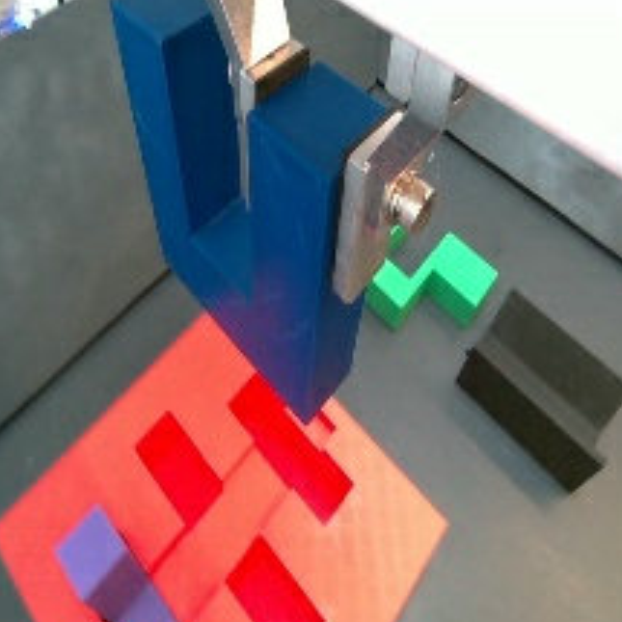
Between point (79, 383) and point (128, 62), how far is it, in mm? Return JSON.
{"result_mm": 309}
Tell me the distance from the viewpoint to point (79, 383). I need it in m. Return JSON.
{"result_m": 0.412}
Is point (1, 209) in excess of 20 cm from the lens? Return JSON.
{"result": true}
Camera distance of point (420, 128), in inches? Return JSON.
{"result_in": 4.7}
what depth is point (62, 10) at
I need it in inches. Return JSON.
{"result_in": 15.6}
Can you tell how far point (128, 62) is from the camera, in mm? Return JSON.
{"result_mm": 170}
